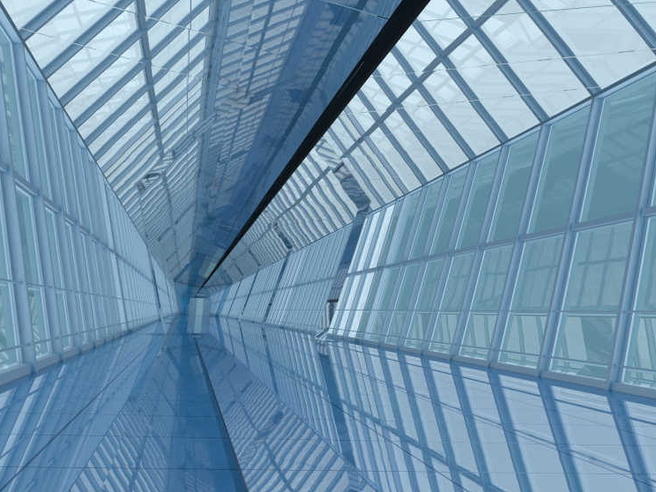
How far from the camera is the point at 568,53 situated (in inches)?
373

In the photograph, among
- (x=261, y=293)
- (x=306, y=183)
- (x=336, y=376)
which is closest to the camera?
(x=336, y=376)

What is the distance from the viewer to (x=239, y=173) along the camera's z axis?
17.4 m

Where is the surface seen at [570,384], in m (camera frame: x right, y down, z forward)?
(3.19, 1.74, 10.69)

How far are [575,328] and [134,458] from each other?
3261 cm

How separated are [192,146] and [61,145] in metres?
2.61

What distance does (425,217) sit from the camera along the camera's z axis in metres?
38.8

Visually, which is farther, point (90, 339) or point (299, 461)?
point (90, 339)

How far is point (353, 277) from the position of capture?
24.5 m

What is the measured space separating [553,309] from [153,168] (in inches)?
447

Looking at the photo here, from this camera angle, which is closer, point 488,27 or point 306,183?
point 488,27

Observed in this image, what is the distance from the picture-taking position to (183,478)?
12.6 ft

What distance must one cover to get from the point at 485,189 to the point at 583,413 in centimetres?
3030

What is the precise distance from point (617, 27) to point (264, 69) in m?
4.45

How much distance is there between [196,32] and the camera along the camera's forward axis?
887cm

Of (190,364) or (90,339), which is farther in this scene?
(90,339)

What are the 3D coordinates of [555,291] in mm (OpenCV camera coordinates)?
(3541, 649, 12207)

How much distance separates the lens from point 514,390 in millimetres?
9467

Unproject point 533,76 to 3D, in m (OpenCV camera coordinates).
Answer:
(2.96, -2.38, 10.48)

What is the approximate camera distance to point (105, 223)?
22591 millimetres

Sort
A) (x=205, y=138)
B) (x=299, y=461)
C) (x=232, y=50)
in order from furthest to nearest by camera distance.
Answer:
1. (x=205, y=138)
2. (x=232, y=50)
3. (x=299, y=461)

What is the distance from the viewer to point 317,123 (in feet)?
40.0

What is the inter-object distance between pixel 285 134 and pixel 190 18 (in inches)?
180
